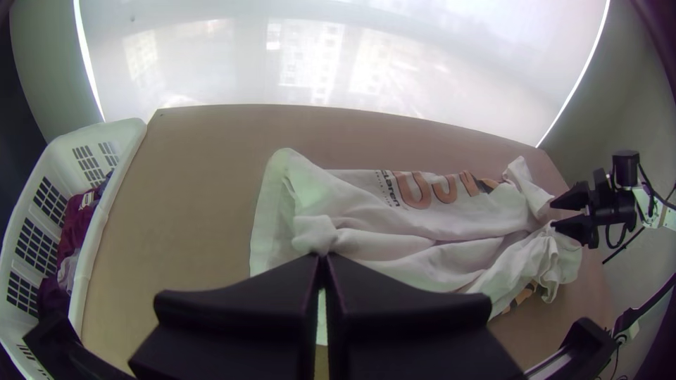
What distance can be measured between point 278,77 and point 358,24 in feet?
0.865

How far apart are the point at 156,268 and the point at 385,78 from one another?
704 mm

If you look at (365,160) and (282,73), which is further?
(282,73)

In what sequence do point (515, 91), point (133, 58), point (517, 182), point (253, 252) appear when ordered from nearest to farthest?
point (253, 252) → point (517, 182) → point (133, 58) → point (515, 91)

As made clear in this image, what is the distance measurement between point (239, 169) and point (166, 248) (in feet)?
0.506

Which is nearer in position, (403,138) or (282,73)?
(403,138)

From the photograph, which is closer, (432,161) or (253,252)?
(253,252)

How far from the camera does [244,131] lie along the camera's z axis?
39.6cm

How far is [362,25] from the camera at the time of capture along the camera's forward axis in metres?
0.508

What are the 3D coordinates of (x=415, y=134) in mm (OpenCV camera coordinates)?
(194, -123, 463)

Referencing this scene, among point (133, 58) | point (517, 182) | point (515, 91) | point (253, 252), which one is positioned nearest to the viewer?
point (253, 252)

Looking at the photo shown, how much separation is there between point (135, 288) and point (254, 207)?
192 mm

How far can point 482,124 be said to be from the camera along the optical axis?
0.776 m

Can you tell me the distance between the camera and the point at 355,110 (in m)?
0.483

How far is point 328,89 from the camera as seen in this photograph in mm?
657

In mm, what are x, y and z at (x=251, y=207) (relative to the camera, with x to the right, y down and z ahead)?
(-90, 17, 307)

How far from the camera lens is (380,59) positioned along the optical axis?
1.930 feet

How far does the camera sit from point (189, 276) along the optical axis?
0.783ft

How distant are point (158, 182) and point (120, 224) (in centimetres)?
8.9

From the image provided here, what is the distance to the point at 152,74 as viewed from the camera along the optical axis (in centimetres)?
52.4

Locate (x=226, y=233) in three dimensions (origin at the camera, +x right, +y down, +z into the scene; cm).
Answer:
(-11.6, 4.8, 28.0)

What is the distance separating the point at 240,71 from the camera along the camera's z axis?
583 mm

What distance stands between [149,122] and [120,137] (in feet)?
0.288
